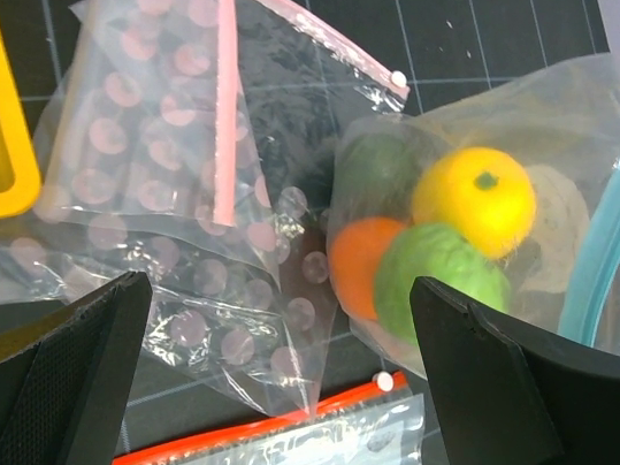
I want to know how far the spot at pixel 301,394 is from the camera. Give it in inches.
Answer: 13.8 inches
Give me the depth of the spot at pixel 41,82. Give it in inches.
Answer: 11.7 inches
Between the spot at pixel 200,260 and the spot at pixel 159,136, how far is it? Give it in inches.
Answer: 3.7 inches
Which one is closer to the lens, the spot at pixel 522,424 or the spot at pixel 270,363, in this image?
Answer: The spot at pixel 522,424
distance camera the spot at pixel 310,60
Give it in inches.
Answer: 15.6 inches
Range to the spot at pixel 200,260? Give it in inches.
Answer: 13.2 inches
